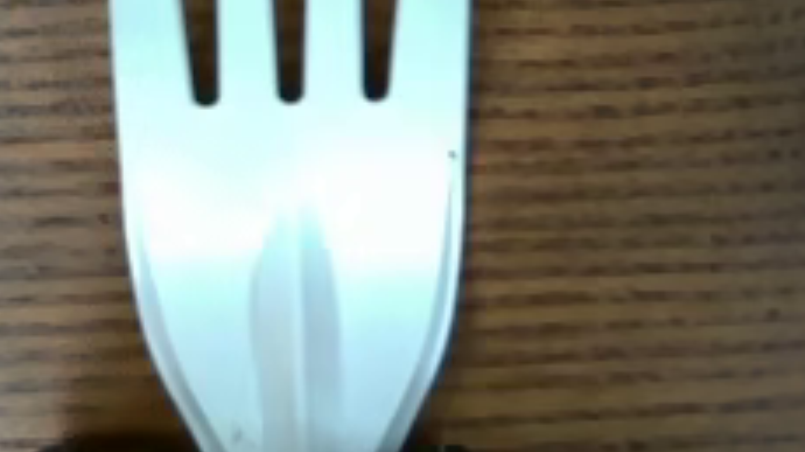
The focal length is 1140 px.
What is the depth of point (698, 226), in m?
0.093
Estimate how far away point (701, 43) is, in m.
0.090
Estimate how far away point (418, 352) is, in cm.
9.1
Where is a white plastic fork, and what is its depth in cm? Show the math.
Position in the image: (288, 197)
Endpoints: (124, 196), (463, 196)
Apparent size = 463 − 124 = 339 px
True size ≈ 2.7 cm
Depth = focal length × true size ÷ apparent size = 1140 × 2.7 ÷ 339 = 9.1 cm
